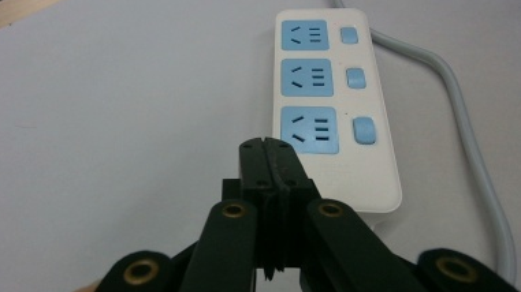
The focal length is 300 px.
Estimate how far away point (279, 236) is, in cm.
8.0
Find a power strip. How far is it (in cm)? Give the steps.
Pixel: (330, 120)
Endpoints: (274, 128), (384, 106)
Size in the image = √((384 − 274)² + (128 − 106)²) = 112 px
Real size ≈ 7.2 cm
Distance = focal length × real size / size in the image = 300 × 7.2 / 112 = 19.3 cm
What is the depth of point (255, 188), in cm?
8.1
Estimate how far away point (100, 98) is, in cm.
25.2
